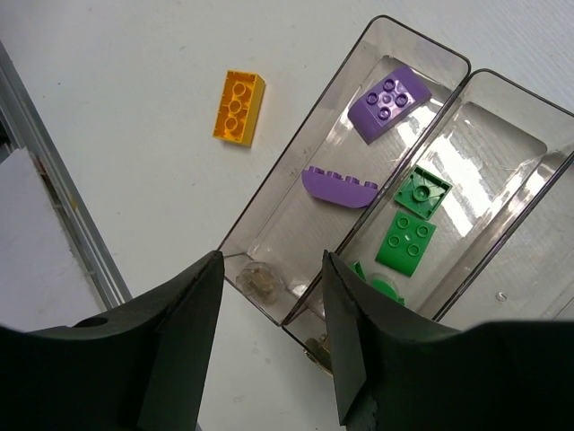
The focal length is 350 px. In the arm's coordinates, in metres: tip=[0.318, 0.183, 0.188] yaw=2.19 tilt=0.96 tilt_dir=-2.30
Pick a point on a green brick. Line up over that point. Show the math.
Green brick: pixel (409, 233)
Going straight down, the gripper lands at: (338, 247)
Gap right in the image ≈ 0.060 m
Gap up in the image ≈ 0.011 m
Image right, in the arm's axes = (cos(yaw), sin(yaw)) = (cos(2.19), sin(2.19)) = (-0.580, 0.814)
Image up, in the arm's axes = (-sin(yaw), cos(yaw)) = (-0.814, -0.580)
Move = gap right · image right + gap up · image up = 0.060 · (-0.580, 0.814) + 0.011 · (-0.814, -0.580) = (-0.044, 0.042) m
New position = tip + move = (0.318, 0.183) + (-0.044, 0.042) = (0.274, 0.225) m
Distance to move = √((-0.044)² + 0.042²) = 0.061 m
Lined up to begin with (within 0.02 m)? 0.061 ≥ 0.02, so no
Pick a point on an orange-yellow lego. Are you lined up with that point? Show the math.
Orange-yellow lego: pixel (244, 87)
Going straight down, the gripper lands at: (338, 247)
Gap right in the image ≈ -0.085 m
Gap up in the image ≈ 0.146 m
Image right, in the arm's axes = (cos(yaw), sin(yaw)) = (cos(2.19), sin(2.19)) = (-0.580, 0.814)
Image up, in the arm's axes = (-sin(yaw), cos(yaw)) = (-0.814, -0.580)
Move = gap right · image right + gap up · image up = -0.085 · (-0.580, 0.814) + 0.146 · (-0.814, -0.580) = (-0.070, -0.154) m
New position = tip + move = (0.318, 0.183) + (-0.070, -0.154) = (0.248, 0.029) m
Distance to move = √((-0.070)² + (-0.154)²) = 0.169 m
Lined up (within 0.02 m)? 0.169 ≥ 0.02, so no
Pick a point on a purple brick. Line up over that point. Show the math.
Purple brick: pixel (401, 92)
Going straight down, the gripper lands at: (338, 247)
Gap right in the image ≈ 0.054 m
Gap up in the image ≈ 0.122 m
Image right, in the arm's axes = (cos(yaw), sin(yaw)) = (cos(2.19), sin(2.19)) = (-0.580, 0.814)
Image up, in the arm's axes = (-sin(yaw), cos(yaw)) = (-0.814, -0.580)
Move = gap right · image right + gap up · image up = 0.054 · (-0.580, 0.814) + 0.122 · (-0.814, -0.580) = (-0.131, -0.027) m
New position = tip + move = (0.318, 0.183) + (-0.131, -0.027) = (0.187, 0.156) m
Distance to move = √((-0.131)² + (-0.027)²) = 0.134 m
Lined up to begin with (within 0.02 m)? 0.134 ≥ 0.02, so no
